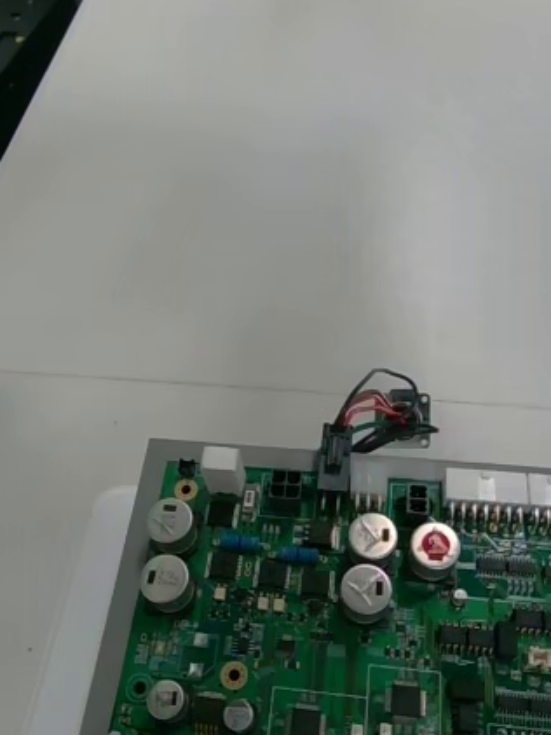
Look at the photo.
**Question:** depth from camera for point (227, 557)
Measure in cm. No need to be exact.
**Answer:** 26cm

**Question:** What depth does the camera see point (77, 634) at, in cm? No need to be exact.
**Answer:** 28cm

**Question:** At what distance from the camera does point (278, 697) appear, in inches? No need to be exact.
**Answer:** 9in

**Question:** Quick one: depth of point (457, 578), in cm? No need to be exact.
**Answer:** 25cm

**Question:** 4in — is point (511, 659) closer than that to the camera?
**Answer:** no

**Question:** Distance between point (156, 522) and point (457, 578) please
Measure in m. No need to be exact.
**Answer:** 0.12m

